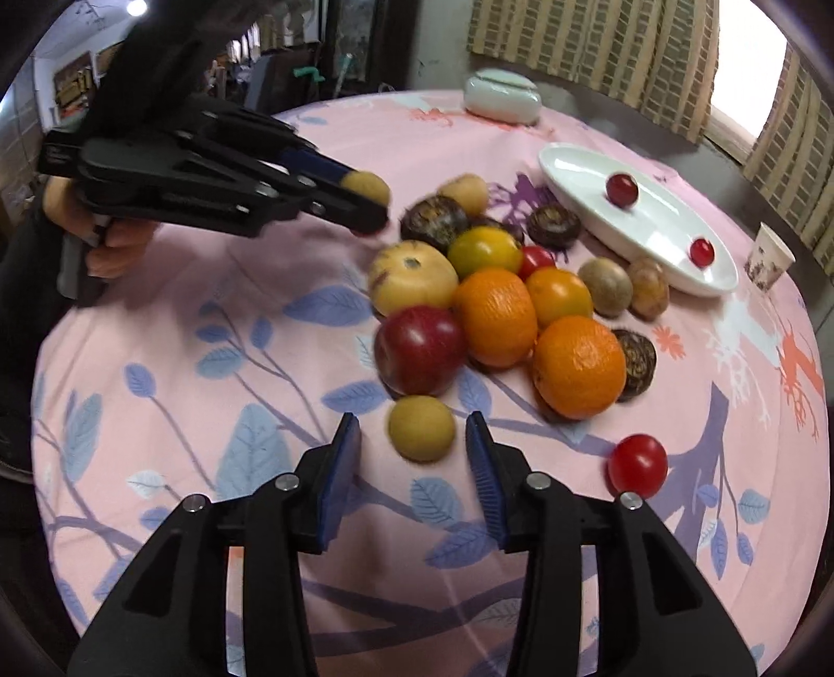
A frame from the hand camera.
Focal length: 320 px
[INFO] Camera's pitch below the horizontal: 53°
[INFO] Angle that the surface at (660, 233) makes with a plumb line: 86°
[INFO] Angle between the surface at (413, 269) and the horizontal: 6°
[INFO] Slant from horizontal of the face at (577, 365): 35°
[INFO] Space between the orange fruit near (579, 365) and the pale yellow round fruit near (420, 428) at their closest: 40 millimetres
